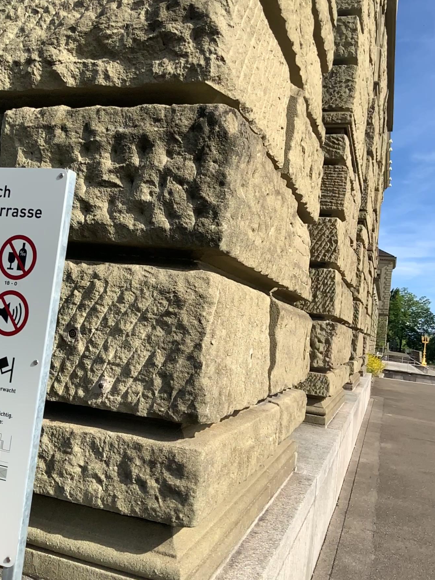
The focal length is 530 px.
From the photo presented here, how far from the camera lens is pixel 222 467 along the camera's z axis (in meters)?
1.83

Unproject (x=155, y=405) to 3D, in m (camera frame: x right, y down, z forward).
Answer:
(-0.18, 0.34, 1.53)

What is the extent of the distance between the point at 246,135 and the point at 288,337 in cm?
136

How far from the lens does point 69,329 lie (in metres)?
1.62

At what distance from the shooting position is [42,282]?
4.85 feet

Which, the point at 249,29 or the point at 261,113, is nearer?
the point at 249,29

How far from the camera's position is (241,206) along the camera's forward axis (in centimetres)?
173

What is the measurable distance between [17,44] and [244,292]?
1187mm

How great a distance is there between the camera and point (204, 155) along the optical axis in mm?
1558

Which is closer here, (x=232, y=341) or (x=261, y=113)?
(x=232, y=341)

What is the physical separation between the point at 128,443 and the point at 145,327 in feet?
1.08

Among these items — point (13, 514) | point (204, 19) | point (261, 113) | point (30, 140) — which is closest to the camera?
point (13, 514)

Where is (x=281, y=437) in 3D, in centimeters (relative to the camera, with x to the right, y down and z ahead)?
(32, 75, 265)

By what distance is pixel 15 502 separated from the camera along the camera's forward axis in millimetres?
1418

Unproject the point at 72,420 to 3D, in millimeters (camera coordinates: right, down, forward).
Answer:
(-446, 401, 1614)

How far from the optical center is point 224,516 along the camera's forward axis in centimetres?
194

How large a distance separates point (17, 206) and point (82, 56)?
1.90 feet

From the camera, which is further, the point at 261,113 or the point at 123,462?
the point at 261,113

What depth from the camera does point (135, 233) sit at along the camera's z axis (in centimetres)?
158

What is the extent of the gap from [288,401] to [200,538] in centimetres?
113

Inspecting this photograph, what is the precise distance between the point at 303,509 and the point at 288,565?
0.57 metres

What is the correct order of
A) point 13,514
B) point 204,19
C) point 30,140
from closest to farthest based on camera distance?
point 13,514 → point 204,19 → point 30,140

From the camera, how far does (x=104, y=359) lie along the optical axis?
1.58m
